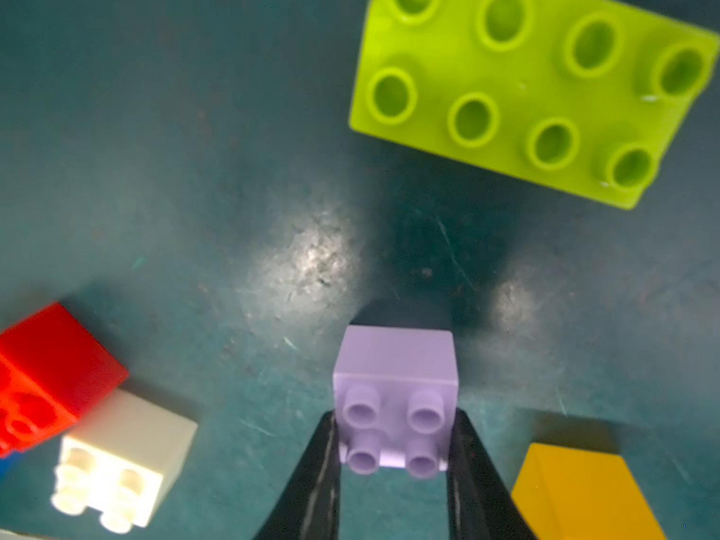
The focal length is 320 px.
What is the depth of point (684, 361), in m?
0.095
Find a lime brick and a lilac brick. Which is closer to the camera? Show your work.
Lime brick: at (516, 74), depth ≈ 6.2 cm
Lilac brick: at (396, 368), depth ≈ 8.3 cm
Compare the depths: 6.2 < 8.3
Closer to the camera: lime brick
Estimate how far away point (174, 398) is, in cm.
11.9
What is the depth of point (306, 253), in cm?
9.2
